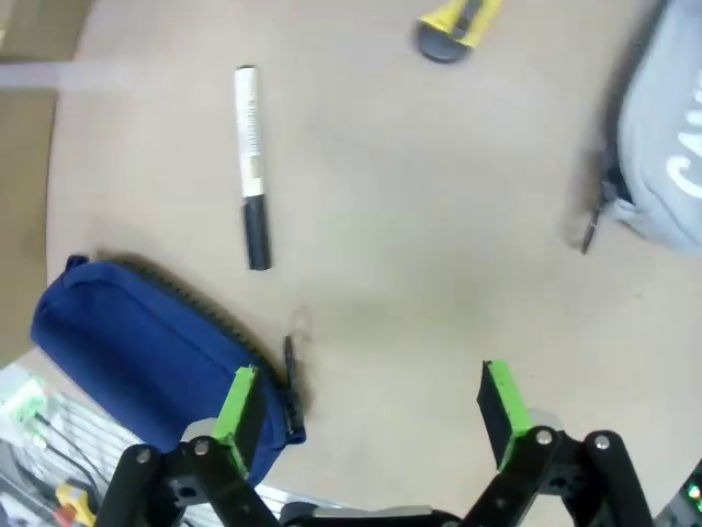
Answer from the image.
Tell me which of the yellow utility knife seen at (460,22) and the point at (445,477) is more distant from the lens.
The point at (445,477).
Tell me which of the point at (111,270) and the point at (638,125) is more distant from the lens.
The point at (111,270).
Tell me which of the point at (531,430) and the point at (264,258) is more distant from the lens.
The point at (264,258).
Please tell me the depth of the point at (81,105) as seen from the camera. Report lengths in mm.
~255mm.
What is the distance between the camera and the point at (77,195), in mm?
~275mm.
Q: distance between the point at (264,258) and the yellow utility knife seen at (460,22), in mm?
~204mm.
